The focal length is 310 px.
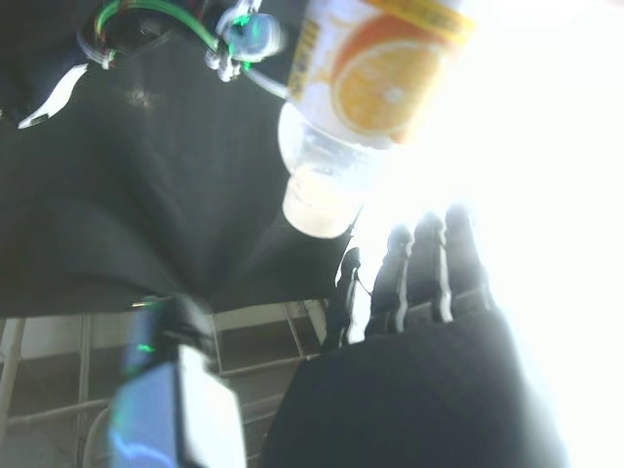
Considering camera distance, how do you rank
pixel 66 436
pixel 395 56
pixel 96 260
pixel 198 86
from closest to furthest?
pixel 395 56
pixel 198 86
pixel 96 260
pixel 66 436

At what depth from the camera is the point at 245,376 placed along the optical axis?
2121 millimetres

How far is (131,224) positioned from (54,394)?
1.973 meters

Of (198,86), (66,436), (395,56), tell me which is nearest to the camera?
(395,56)

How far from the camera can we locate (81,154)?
566mm

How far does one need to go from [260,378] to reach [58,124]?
2.012 m

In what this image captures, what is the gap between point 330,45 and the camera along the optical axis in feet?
0.325

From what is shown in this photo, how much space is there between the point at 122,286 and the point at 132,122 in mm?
474

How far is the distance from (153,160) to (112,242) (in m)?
0.258

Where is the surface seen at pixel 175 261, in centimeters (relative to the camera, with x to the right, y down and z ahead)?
(-41.5, 6.5, 80.5)

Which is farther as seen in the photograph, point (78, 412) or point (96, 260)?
point (78, 412)

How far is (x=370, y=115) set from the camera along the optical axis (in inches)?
4.31

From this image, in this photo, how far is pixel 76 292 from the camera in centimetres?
78.1

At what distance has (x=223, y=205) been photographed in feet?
2.374

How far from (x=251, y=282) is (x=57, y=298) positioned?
1.655 ft

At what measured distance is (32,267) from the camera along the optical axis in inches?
27.52

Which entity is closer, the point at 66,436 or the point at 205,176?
the point at 205,176

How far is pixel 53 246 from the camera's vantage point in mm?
679

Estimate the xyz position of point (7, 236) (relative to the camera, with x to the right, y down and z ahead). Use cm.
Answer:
(-71.0, -0.2, 63.4)

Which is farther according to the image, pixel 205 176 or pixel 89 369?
pixel 89 369

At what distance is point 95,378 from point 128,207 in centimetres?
200.4

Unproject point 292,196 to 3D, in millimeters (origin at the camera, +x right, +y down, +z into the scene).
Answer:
(-20, -20, 154)

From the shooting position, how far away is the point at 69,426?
1751 millimetres
